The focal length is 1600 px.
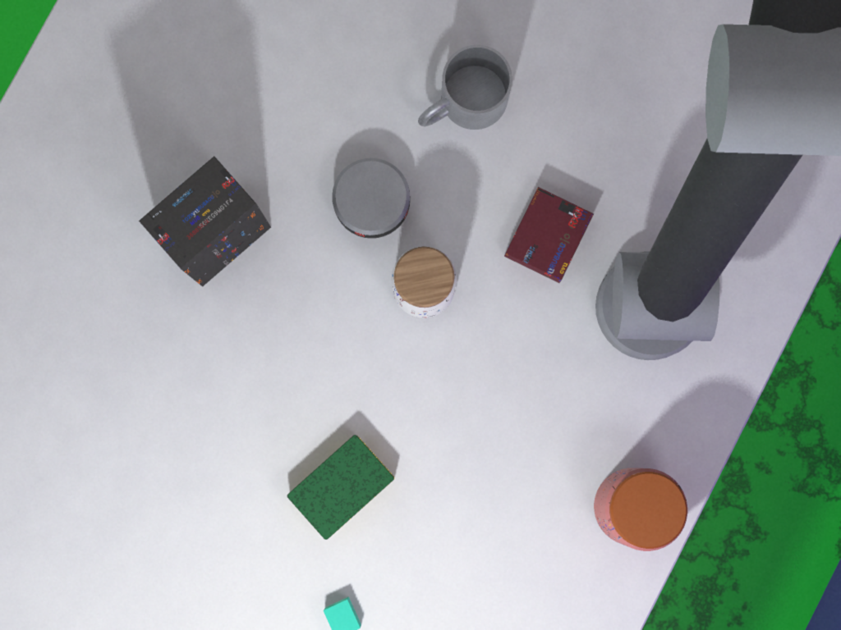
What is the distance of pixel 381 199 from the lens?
173.5 centimetres

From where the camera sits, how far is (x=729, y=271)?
1.763 metres

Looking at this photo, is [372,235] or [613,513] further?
[372,235]

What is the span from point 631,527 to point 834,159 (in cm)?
49.0

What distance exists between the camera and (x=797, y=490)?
8.198ft

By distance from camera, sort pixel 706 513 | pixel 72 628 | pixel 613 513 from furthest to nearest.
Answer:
pixel 706 513 > pixel 72 628 > pixel 613 513

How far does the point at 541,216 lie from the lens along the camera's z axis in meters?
1.742

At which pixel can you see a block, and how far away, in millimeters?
(342, 615), 1692 millimeters

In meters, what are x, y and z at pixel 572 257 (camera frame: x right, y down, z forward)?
(0.165, -0.062, 1.738)

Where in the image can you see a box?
(206, 222)

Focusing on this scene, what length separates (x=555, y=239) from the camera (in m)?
1.739

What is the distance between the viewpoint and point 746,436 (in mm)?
2506

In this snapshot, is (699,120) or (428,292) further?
(699,120)

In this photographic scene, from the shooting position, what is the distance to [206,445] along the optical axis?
1.745 metres

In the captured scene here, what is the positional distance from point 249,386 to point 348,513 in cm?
18.1

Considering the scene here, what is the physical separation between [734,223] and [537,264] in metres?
0.463

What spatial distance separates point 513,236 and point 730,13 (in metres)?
0.357

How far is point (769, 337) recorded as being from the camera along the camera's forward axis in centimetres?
175.6

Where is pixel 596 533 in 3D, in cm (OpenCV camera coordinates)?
(19.2, 23.8, 173.7)
